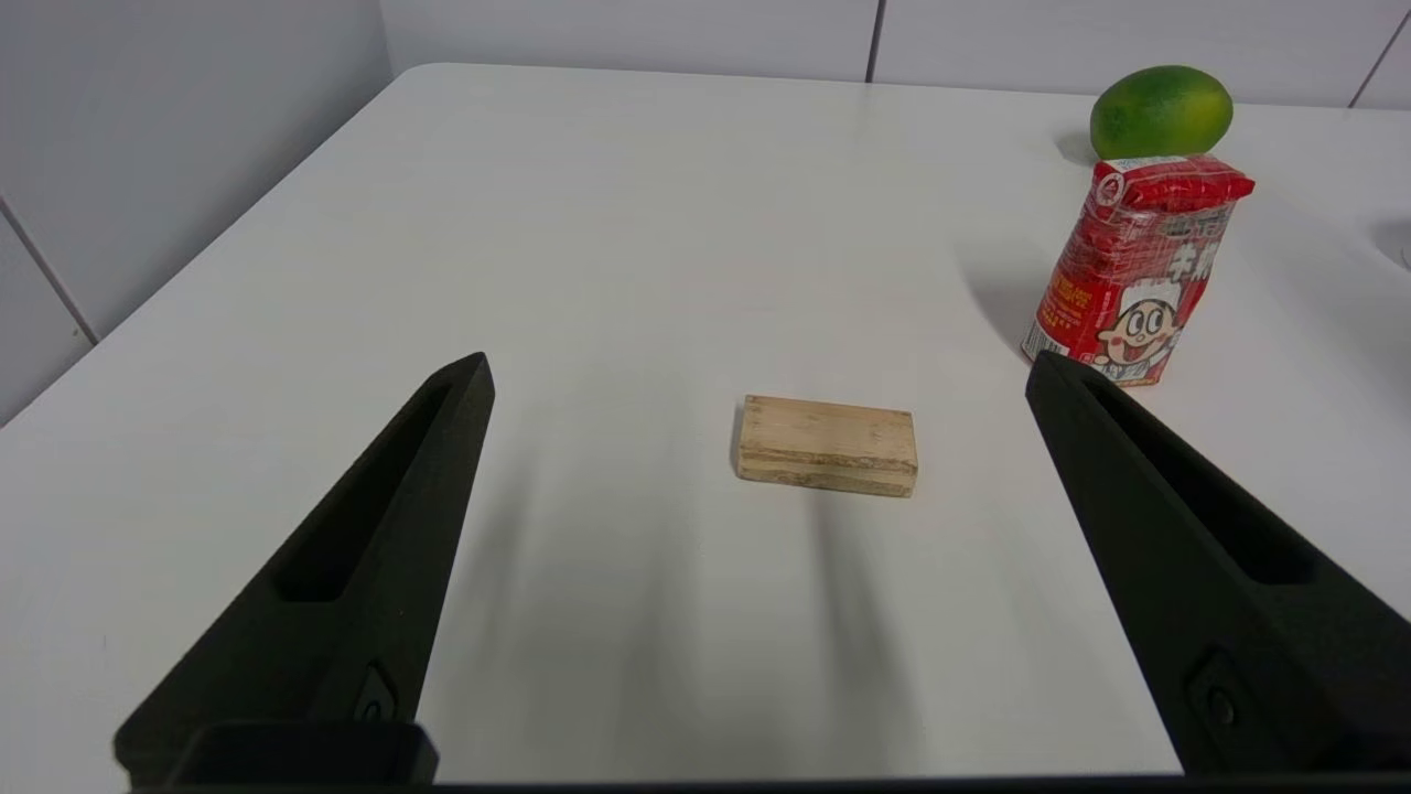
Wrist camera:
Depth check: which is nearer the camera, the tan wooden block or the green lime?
tan wooden block

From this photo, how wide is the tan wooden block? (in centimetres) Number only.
3.0

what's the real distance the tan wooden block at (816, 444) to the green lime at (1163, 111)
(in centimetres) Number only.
36.0

